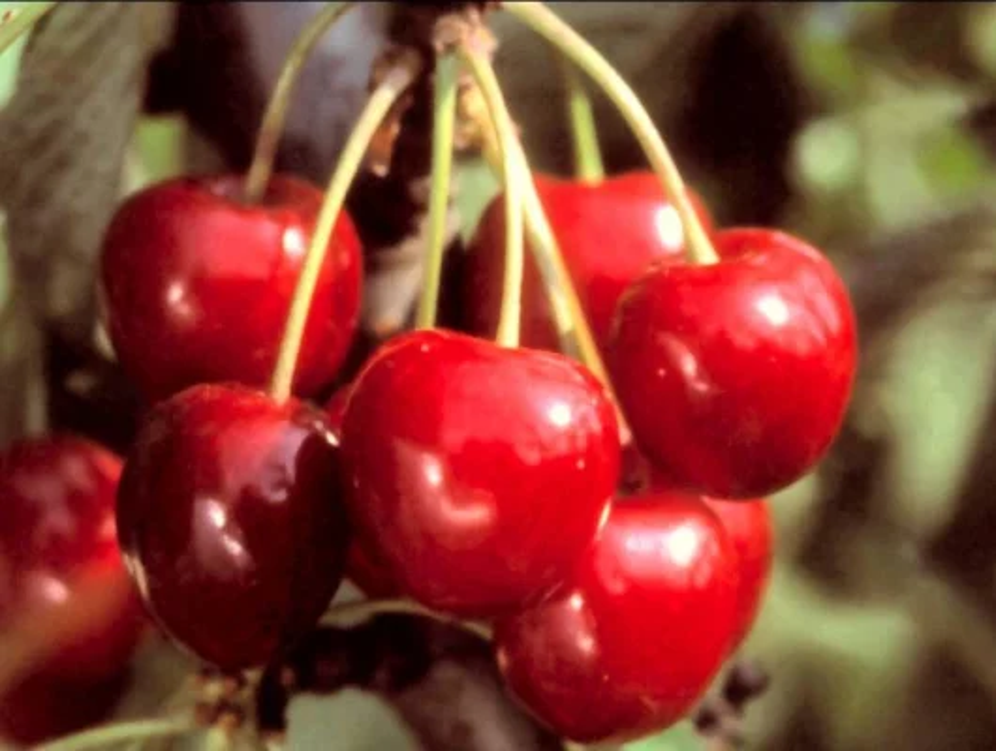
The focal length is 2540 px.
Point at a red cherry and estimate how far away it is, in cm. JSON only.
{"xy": [478, 466], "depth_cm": 19.6}
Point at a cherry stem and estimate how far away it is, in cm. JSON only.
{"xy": [329, 218], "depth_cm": 21.4}
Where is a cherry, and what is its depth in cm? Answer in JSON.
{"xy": [232, 521], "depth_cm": 20.3}
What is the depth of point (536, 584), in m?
0.20
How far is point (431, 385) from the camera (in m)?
0.20
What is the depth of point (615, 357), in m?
0.22
